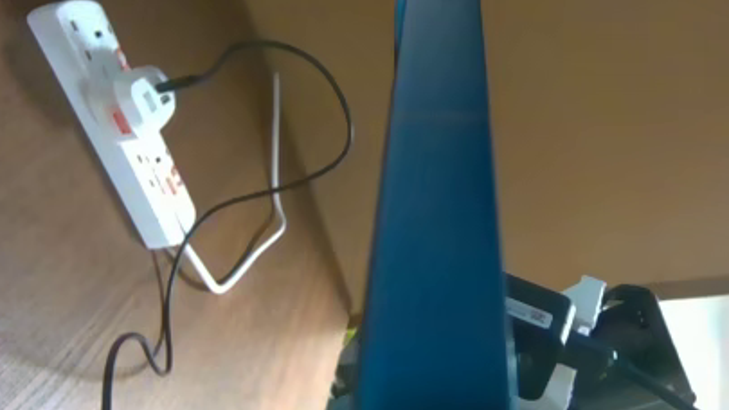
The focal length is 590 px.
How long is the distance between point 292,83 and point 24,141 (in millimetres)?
493

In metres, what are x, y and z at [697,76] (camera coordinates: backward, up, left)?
(-0.752, 0.179, -0.457)

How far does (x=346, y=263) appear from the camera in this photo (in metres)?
1.046

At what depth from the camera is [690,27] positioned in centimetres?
72.5

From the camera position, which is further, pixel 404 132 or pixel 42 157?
pixel 42 157

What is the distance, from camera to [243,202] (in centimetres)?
73.8

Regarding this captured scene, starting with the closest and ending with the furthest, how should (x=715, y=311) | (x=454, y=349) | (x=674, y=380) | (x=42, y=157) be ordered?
(x=454, y=349), (x=674, y=380), (x=42, y=157), (x=715, y=311)

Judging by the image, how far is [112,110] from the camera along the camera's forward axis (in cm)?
46.8

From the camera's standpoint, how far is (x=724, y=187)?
81.9 centimetres

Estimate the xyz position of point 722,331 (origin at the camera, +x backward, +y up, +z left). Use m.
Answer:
(-2.787, -0.661, -1.868)

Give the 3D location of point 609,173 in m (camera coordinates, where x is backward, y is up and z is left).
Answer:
(-0.846, 0.049, -0.371)

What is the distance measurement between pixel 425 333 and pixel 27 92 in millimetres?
463

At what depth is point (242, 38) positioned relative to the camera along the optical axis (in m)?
0.812

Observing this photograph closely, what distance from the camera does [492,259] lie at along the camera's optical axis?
0.075 m

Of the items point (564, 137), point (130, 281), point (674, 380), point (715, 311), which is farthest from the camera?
point (715, 311)

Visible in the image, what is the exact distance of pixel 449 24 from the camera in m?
0.118

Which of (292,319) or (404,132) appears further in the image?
(292,319)

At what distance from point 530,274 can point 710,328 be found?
243.5cm

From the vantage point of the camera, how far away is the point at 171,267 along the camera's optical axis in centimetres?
57.2

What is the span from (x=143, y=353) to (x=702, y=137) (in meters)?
0.760

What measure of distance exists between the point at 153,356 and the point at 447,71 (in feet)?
1.599

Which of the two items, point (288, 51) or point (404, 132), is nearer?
point (404, 132)

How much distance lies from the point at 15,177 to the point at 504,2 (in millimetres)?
591
